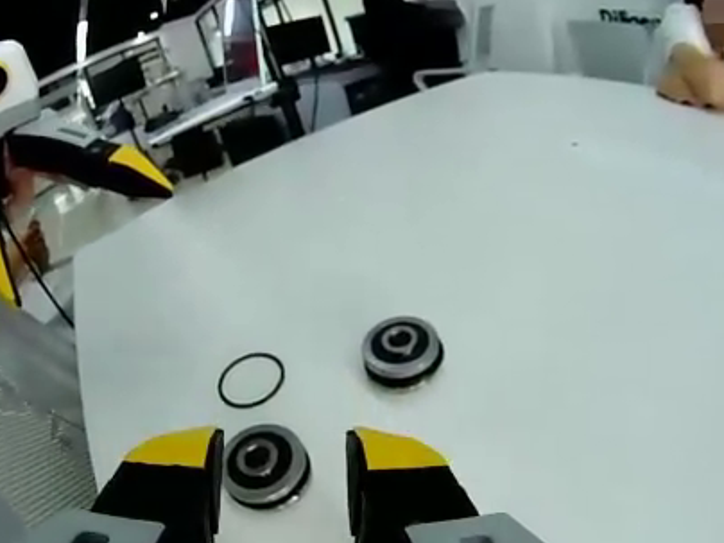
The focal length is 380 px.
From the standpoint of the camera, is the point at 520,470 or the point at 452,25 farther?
the point at 452,25

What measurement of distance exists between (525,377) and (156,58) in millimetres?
5220

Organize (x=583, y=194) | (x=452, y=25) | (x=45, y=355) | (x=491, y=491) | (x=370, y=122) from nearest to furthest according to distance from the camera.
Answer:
(x=491, y=491)
(x=45, y=355)
(x=583, y=194)
(x=370, y=122)
(x=452, y=25)

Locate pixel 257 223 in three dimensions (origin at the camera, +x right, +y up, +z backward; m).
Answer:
(-0.115, 0.053, -0.404)

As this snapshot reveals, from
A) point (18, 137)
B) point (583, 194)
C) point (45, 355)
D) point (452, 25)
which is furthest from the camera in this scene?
point (452, 25)

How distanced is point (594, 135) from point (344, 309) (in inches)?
17.96

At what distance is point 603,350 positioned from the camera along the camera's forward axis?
184mm

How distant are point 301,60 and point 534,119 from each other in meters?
2.35

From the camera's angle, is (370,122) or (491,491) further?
(370,122)

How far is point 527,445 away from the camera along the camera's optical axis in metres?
0.15

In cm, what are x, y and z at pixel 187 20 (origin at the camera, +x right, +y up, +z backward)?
(-219.4, 338.1, -385.6)

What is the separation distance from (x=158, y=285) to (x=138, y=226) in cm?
22.5

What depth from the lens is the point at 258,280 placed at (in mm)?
308

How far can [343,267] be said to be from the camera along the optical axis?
301 mm

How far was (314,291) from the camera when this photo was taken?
282mm

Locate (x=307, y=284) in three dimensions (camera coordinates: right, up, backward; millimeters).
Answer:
(-42, -10, -290)

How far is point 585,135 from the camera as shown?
45.4 cm

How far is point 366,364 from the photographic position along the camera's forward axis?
200 millimetres

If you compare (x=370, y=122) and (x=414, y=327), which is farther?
(x=370, y=122)

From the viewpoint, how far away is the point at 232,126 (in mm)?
2478

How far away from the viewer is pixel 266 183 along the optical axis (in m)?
0.51

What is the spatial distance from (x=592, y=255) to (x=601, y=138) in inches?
11.70

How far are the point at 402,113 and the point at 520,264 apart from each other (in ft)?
1.77
